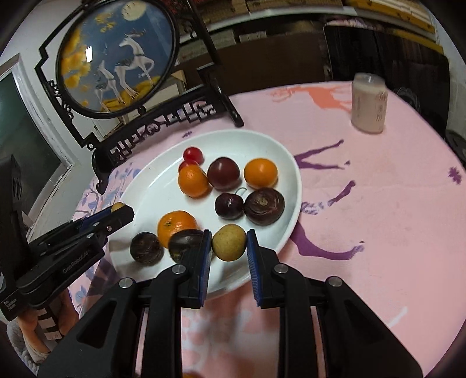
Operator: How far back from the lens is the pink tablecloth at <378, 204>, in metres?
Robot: About 0.146 m.
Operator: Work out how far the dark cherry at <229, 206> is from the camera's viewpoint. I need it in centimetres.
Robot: Roughly 17.8 cm from the viewpoint.
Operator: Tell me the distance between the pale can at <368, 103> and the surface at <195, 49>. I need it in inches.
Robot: About 41.8 in, straight-line.
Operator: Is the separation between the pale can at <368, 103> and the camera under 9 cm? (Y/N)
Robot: N
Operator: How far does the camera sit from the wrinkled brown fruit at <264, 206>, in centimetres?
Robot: Roughly 16.7 cm from the viewpoint.
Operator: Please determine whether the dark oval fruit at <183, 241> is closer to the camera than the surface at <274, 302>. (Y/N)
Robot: N
